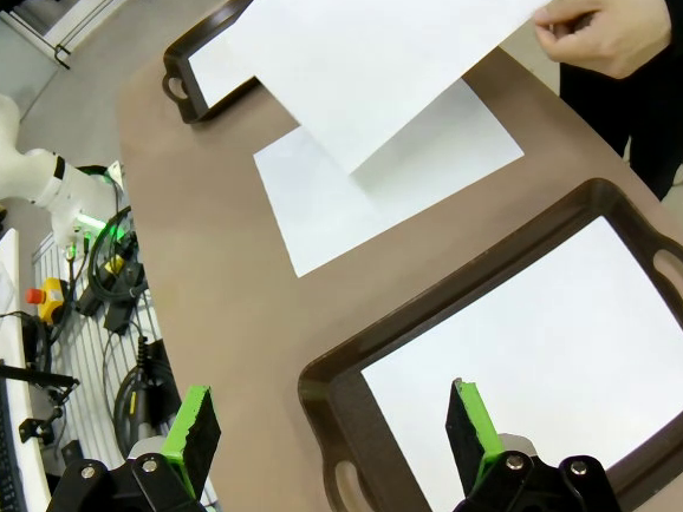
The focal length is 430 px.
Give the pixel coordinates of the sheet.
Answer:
[386,51]

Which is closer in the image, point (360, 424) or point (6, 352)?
point (360, 424)

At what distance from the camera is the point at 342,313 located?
0.46 meters

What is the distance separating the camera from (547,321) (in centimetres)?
37.0

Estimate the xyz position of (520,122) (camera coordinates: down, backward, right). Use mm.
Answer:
(-157, -455, 210)

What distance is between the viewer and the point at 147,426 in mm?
618

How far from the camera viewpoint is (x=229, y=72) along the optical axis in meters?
0.67

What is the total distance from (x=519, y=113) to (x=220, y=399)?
49.3 centimetres

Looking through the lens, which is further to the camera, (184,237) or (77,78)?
(77,78)

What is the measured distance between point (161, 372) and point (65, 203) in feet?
1.40

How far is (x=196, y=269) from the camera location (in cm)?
55.6

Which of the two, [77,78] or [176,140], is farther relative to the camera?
[77,78]

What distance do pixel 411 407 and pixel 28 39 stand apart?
4472 mm

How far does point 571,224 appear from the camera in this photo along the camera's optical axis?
38.8cm

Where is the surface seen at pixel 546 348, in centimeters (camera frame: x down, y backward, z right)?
(8.6, -36.2, 19.2)

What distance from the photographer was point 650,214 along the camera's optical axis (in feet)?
1.19

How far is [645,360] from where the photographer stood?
319mm

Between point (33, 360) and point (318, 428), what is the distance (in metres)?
0.86
